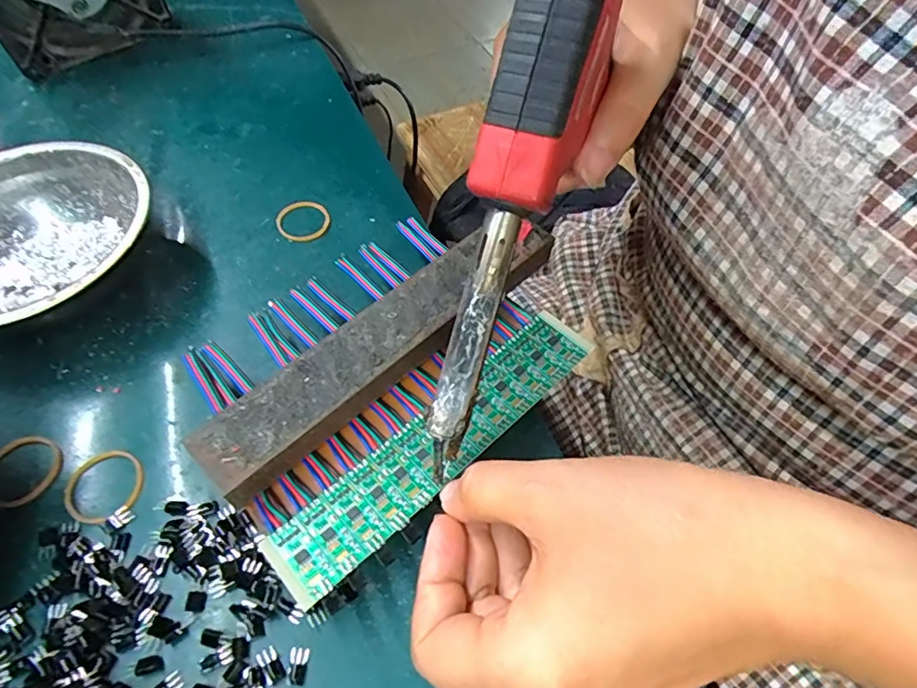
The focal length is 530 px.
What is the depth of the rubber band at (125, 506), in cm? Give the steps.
Endpoints: (65, 487), (143, 487)
Physical size ≈ 3.4 cm
Apparent size = 143 − 65 = 78 px
Depth = focal length × physical size / apparent size = 530 × 3.4 / 78 = 23.1 cm
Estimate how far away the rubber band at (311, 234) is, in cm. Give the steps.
Endpoints: (275, 221), (331, 221)
Physical size ≈ 3.5 cm
Apparent size = 331 − 275 = 56 px
Depth = focal length × physical size / apparent size = 530 × 3.5 / 56 = 33.1 cm
